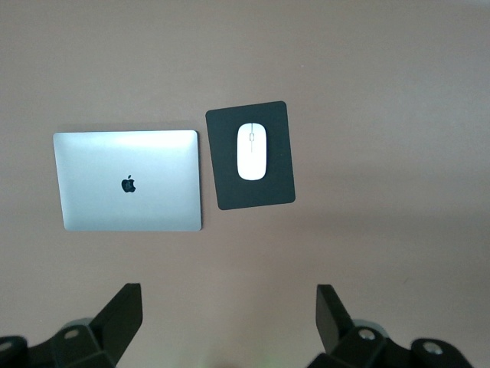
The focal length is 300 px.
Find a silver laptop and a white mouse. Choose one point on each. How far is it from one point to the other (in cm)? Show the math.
Silver laptop: at (125, 180), depth ≈ 62.3 cm
White mouse: at (253, 137), depth ≈ 58.8 cm
Difference in the image plane ≈ 28.1 cm
Depth difference = 62.3 − 58.8 = 3.5 cm
Straight-line distance = √(difference in the image plane² + depth difference²) = √(28.1² + 3.5²) = 28.3 cm
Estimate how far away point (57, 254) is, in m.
0.66
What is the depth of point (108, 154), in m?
0.61
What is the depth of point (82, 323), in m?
0.11
